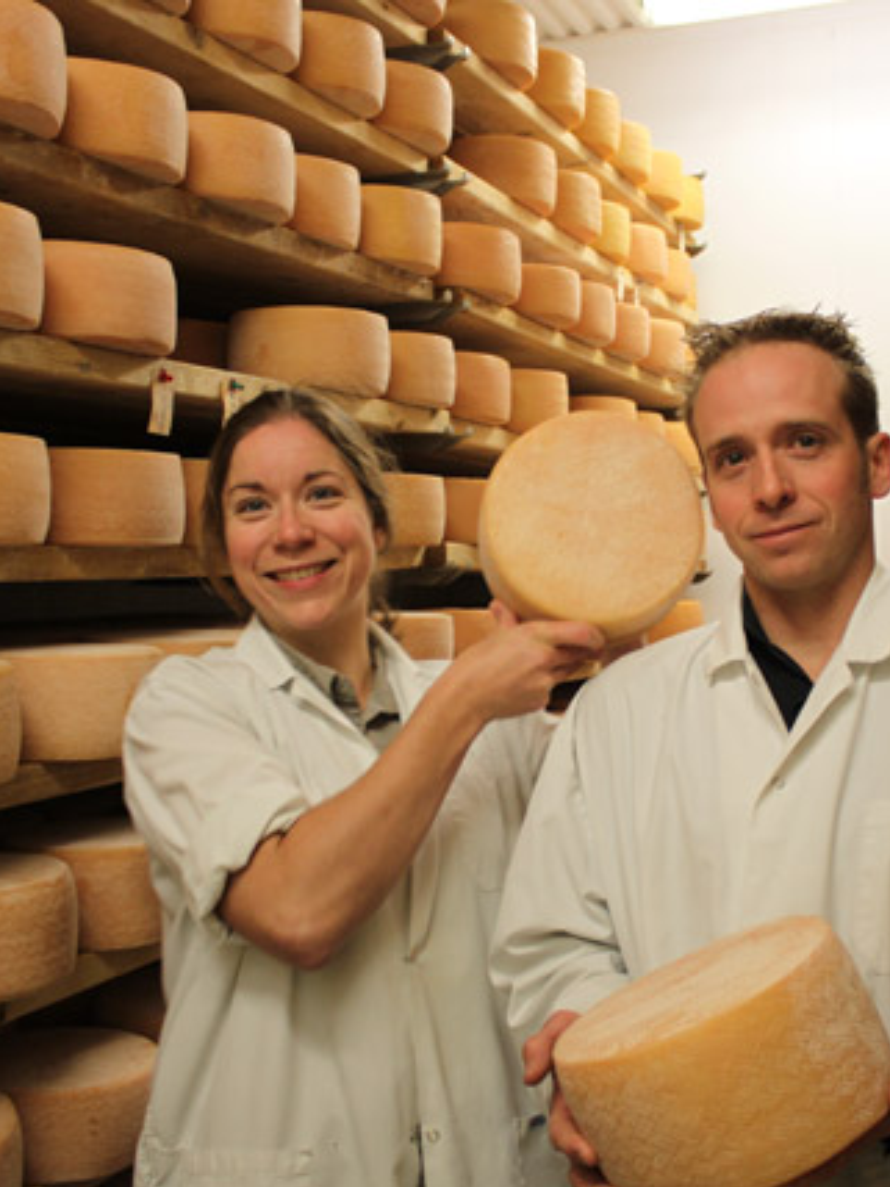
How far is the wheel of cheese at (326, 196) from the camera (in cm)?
267.2
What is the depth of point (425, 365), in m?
2.975
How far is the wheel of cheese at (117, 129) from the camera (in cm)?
211.7
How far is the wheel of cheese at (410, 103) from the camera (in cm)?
303.7
